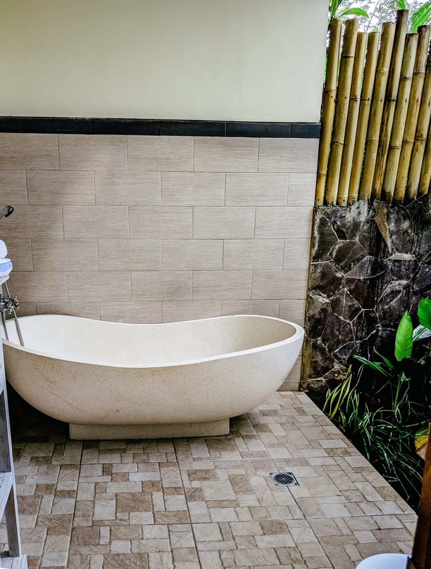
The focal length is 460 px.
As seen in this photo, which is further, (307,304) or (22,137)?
(307,304)

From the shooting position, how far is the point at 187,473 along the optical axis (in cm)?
245

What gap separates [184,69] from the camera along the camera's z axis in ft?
9.64

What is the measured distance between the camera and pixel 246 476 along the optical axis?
2.44 meters

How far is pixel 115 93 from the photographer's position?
2.91 metres

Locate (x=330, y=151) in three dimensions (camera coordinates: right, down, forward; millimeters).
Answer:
(806, -936, 3217)

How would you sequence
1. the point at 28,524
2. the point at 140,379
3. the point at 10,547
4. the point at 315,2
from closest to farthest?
the point at 10,547, the point at 28,524, the point at 140,379, the point at 315,2

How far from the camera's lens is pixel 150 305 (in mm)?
3215

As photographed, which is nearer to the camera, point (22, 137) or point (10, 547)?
point (10, 547)

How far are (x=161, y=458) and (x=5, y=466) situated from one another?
41.1 inches

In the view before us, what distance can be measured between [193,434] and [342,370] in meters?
1.31

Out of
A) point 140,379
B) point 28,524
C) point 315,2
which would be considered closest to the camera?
point 28,524

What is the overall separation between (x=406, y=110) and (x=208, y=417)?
243cm

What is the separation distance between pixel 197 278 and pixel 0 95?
169cm

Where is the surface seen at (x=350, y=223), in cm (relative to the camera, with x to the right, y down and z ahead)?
(96, -44, 326)

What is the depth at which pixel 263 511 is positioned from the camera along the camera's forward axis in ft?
7.14

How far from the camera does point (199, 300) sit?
10.7 feet

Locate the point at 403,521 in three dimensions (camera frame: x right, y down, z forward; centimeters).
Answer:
(88, 111, 215)

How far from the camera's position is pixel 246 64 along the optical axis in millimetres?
2996

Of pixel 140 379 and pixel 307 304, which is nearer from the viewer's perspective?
pixel 140 379

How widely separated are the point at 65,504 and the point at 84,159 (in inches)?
79.4

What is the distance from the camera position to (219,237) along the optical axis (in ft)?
10.5

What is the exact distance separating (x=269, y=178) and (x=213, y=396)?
5.04 feet
